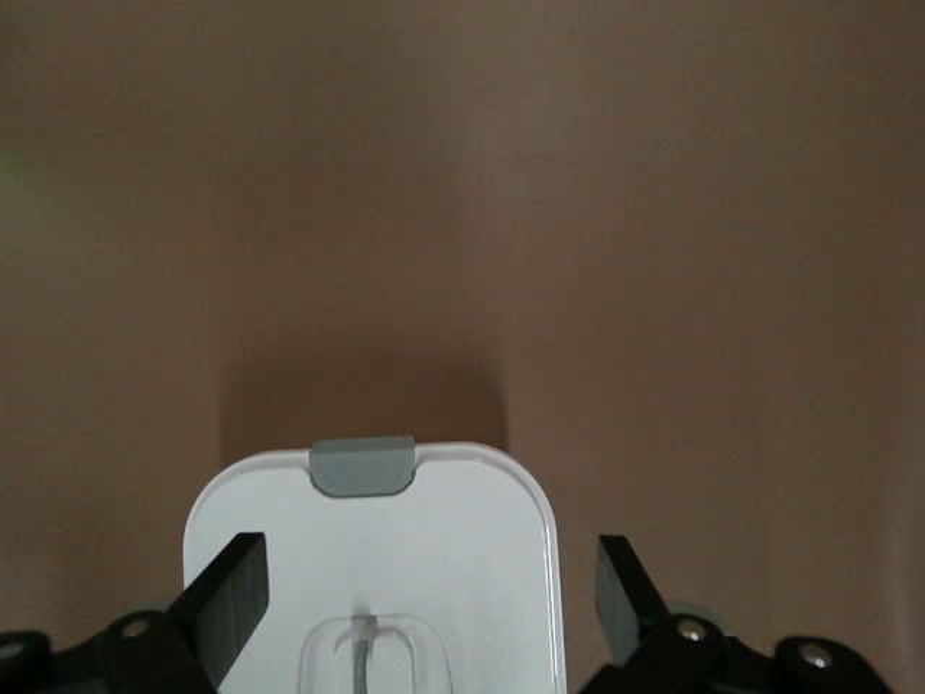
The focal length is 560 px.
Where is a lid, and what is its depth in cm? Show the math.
Position in the image: (412, 555)
Edges: (184, 566), (557, 566)
Size in pixels = 557 - 184 = 373 px
True size ≈ 23.4 cm
Distance = focal length * true size / size in pixels = 560 * 23.4 / 373 = 35.1 cm
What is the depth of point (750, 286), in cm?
50.8
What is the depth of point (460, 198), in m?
0.51
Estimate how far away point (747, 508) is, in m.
0.50
